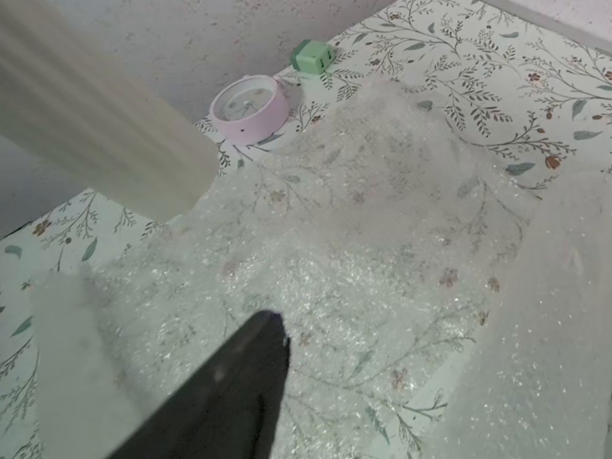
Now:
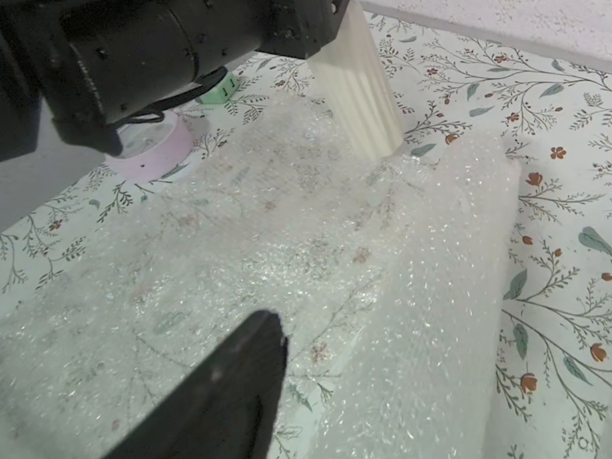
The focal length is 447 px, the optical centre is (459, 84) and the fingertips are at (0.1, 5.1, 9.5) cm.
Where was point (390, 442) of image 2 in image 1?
out of view
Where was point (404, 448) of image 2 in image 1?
out of view
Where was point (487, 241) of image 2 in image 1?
[594, 297]
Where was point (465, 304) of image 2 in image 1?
[568, 367]
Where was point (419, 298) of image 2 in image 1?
[515, 347]
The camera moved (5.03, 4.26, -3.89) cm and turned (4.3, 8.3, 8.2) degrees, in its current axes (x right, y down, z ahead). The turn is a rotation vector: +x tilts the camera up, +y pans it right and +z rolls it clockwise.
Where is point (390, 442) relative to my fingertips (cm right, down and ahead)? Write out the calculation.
Match in image 1: out of view, so can't triangulate
Estimated depth ~ 23.1 cm
Right of the camera ~ -3.6 cm
Down from the camera ~ 17.3 cm
Offset = (right, down, depth) - fingertips = (-3.6, 17.3, 23.1) - (0.1, 5.1, 9.5) = (-3.7, 12.2, 13.6) cm
Between the fingers? no
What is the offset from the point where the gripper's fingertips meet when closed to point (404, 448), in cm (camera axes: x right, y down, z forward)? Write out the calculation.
Match in image 1: out of view, so can't triangulate
Estimated depth ~ 22.9 cm
Right of the camera ~ -2.8 cm
Down from the camera ~ 17.4 cm
Offset = (right, down, depth) - fingertips = (-2.8, 17.4, 22.9) - (0.1, 5.1, 9.5) = (-2.9, 12.3, 13.4) cm
Between the fingers? no
